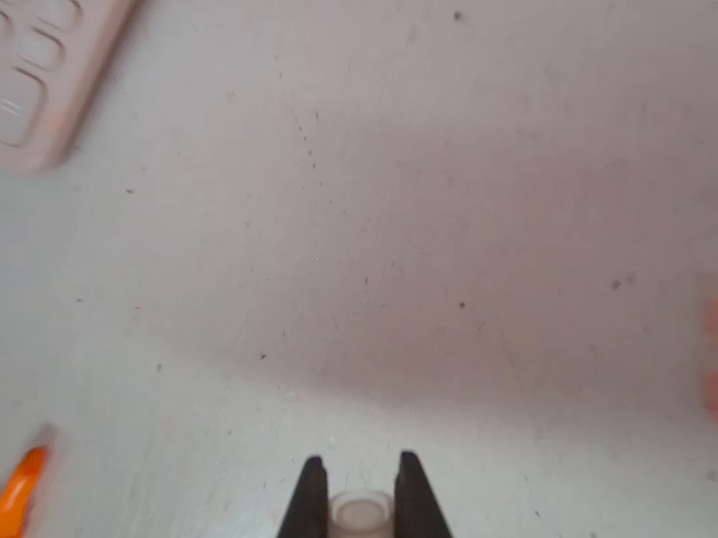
Operator: What is the distance between the camera and the spot at (87,304)? No need to be exact.
Robot: roughly 165 millimeters
Operator: In this picture, how far from the camera is the spot at (682,236)? No need to be exact.
Robot: roughly 163 millimeters
Operator: Estimate depth: the spot at (398,403). No need to be exact.
Robot: roughly 163 millimeters
Operator: The spot at (437,289) is how far from the camera? No need to be exact.
Robot: roughly 164 millimeters
